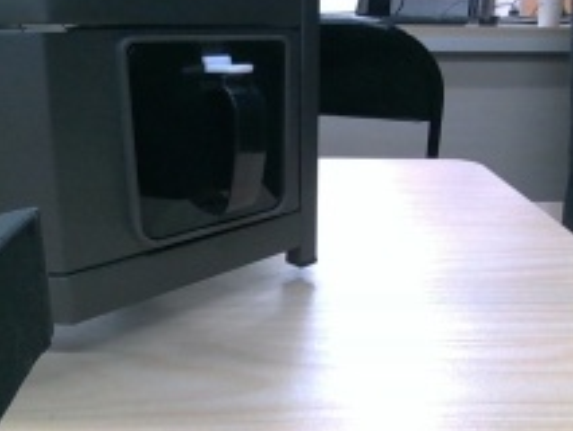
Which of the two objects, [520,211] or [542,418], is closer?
[542,418]

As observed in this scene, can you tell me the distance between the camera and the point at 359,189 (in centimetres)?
47.4

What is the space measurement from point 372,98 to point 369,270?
737 mm

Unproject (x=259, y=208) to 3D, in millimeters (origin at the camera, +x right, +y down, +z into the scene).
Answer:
(-13, -3, 269)

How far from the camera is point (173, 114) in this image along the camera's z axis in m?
0.22

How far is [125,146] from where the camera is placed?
0.21 meters

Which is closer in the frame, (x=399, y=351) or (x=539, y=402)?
(x=539, y=402)

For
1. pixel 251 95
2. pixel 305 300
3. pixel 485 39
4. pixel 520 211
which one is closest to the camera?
pixel 251 95

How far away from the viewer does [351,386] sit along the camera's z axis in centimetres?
21.5

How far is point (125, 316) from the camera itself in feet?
0.86

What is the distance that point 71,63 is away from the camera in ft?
0.63

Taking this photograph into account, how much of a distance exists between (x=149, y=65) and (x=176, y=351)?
11.2 cm

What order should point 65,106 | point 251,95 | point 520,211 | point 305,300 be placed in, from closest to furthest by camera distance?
point 65,106 < point 251,95 < point 305,300 < point 520,211

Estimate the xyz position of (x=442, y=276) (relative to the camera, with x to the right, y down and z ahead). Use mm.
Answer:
(81, 31, 311)

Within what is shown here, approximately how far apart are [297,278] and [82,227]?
131 millimetres

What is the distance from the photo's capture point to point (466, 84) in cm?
163.0

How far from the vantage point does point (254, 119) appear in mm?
229

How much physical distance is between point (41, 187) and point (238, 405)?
0.10m

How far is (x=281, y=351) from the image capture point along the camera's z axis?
23.7 cm

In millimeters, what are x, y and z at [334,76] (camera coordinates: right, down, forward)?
(82, -238, 1006)

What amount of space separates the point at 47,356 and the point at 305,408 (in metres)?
0.10

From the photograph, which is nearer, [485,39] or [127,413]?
[127,413]
